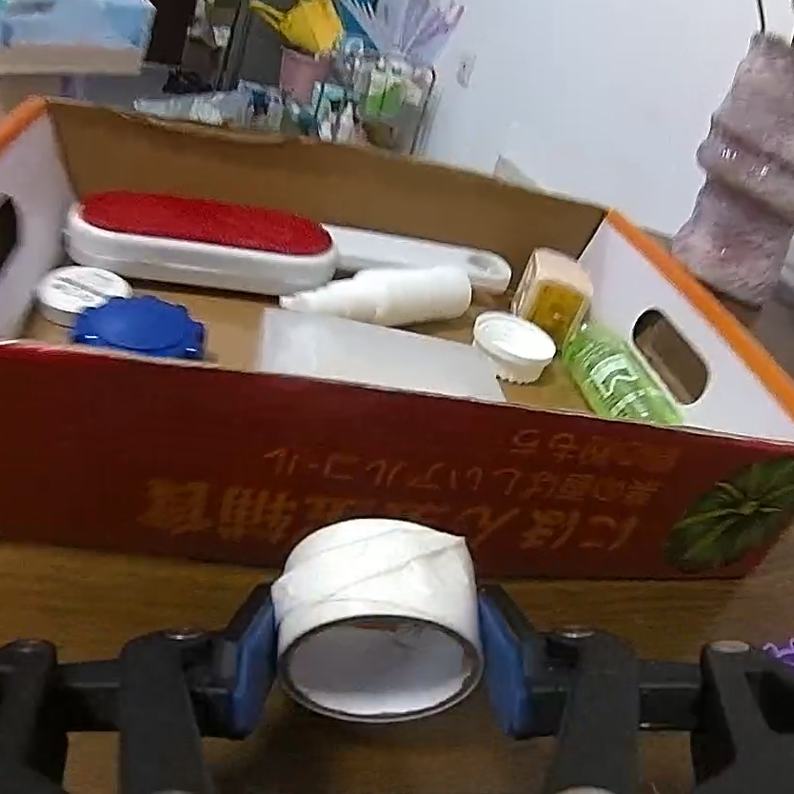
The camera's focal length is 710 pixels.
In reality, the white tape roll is 0.039 metres wide.
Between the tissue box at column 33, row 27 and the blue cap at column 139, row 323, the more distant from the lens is the tissue box.
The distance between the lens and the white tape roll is 0.130 metres.
